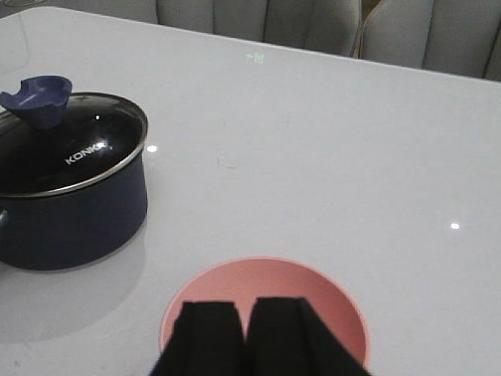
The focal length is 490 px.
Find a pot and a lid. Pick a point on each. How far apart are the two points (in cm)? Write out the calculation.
Pot: at (48, 175), depth ≈ 40.2 cm
Lid: at (12, 159), depth ≈ 42.3 cm
Difference across the image ≈ 4.1 cm
Depth difference = 42.3 − 40.2 = 2.1 cm
Total distance = √(difference across the image² + depth difference²) = √(4.1² + 2.1²) = 4.6 cm
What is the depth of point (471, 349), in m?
0.375
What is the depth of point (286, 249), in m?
0.465
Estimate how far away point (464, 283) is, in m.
0.429
